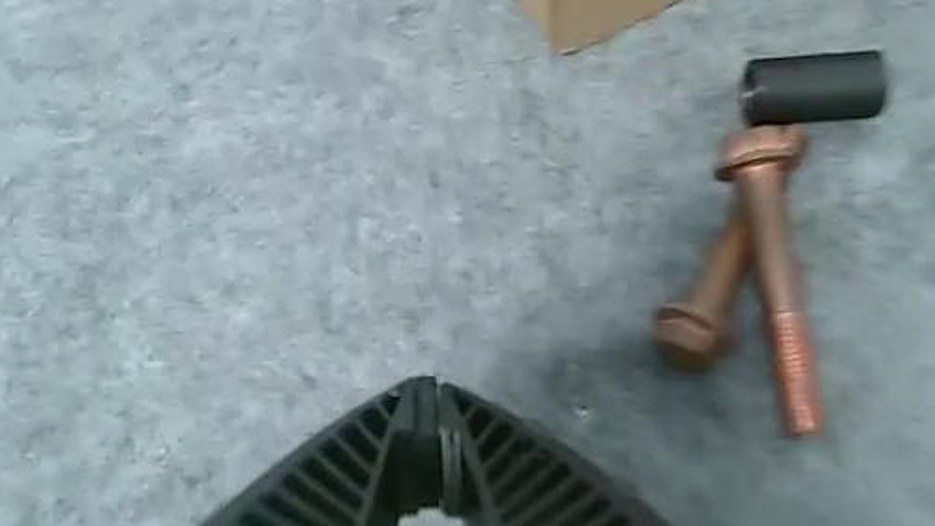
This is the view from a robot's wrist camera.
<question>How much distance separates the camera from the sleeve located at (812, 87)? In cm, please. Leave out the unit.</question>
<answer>22.2</answer>
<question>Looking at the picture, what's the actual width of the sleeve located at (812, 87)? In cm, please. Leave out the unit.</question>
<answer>1.8</answer>
